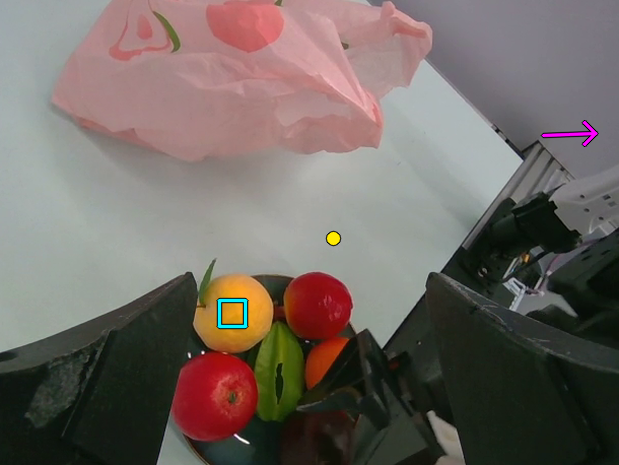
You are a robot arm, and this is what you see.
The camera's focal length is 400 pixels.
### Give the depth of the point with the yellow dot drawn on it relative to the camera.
Approximately 21.5 inches

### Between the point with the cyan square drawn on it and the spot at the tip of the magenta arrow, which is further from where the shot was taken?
The spot at the tip of the magenta arrow

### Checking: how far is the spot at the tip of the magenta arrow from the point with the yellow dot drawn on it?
Approximately 23.3 inches

